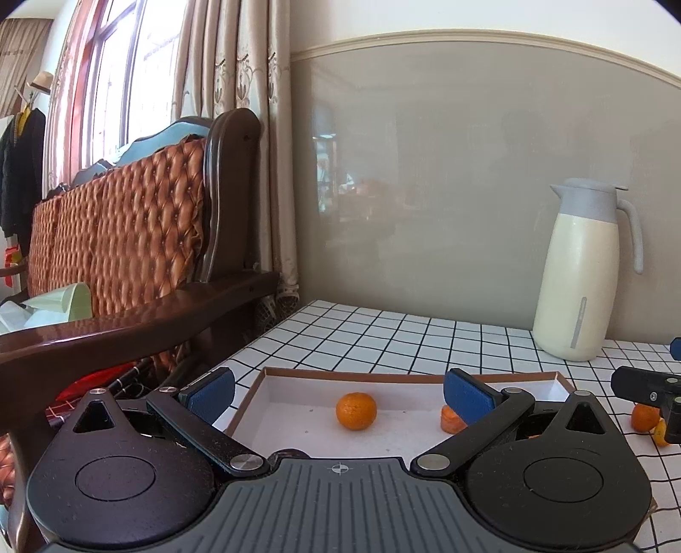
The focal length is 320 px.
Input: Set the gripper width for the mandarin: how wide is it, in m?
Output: It measures about 0.040 m.
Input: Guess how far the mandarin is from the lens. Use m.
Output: About 0.282 m.
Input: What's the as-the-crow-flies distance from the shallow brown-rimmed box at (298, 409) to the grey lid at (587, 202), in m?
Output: It's about 0.465 m.
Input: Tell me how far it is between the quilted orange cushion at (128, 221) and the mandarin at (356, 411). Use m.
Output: 0.667 m
